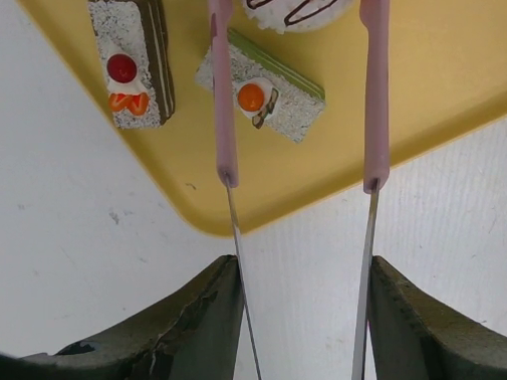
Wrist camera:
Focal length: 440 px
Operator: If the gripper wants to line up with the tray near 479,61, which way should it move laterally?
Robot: Right
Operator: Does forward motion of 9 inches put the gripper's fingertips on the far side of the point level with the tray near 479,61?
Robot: Yes
